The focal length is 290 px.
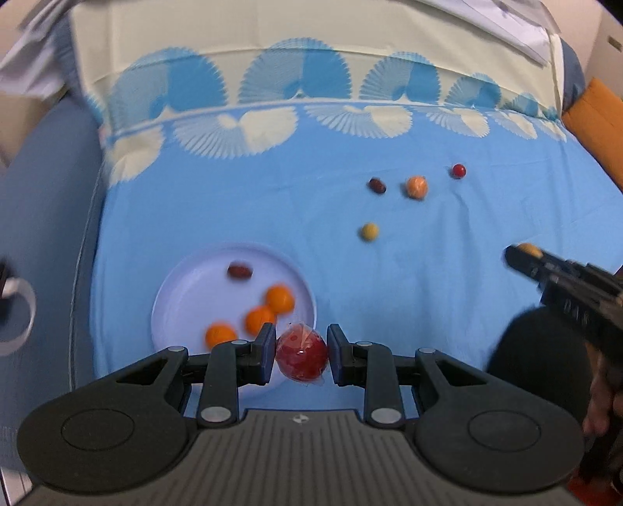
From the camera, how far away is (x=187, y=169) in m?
0.509

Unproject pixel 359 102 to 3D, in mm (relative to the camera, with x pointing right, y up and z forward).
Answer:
(146, 407, 661)

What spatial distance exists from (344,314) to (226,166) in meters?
0.349

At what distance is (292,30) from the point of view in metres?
0.489

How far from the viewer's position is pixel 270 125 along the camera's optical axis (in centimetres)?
58.3

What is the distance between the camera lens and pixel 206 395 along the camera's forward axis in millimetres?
67

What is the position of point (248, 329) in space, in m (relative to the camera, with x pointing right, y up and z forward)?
(-0.064, -0.081, 0.324)

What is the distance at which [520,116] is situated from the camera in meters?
0.762

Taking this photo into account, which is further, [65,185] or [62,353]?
[65,185]

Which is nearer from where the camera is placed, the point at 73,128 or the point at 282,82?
the point at 73,128

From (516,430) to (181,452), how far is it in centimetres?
7.3

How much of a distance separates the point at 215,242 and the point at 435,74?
0.754 m

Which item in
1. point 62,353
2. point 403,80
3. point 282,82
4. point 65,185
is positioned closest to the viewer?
point 62,353

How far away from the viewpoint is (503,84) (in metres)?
0.687

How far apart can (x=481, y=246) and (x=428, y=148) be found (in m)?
0.275

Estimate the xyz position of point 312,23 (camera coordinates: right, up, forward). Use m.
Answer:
(0.020, 0.526, 0.488)

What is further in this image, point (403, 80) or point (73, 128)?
point (403, 80)

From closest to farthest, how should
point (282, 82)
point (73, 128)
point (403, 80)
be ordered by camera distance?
1. point (73, 128)
2. point (282, 82)
3. point (403, 80)

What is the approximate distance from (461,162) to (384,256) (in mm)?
356

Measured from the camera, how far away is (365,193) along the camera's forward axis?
0.487 m

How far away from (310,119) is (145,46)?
41.2cm

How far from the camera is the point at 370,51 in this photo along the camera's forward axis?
0.568 meters

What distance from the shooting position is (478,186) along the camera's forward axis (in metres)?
0.521
